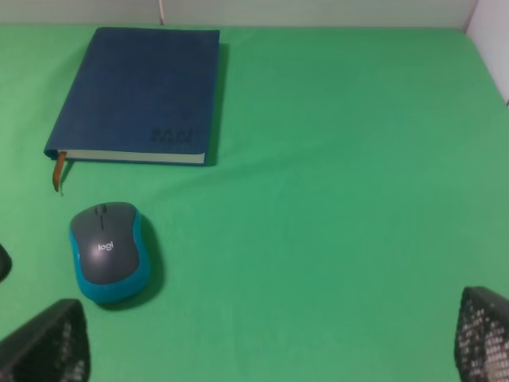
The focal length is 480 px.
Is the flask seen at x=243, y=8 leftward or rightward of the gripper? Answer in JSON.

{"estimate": null}

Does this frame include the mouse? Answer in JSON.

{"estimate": true}

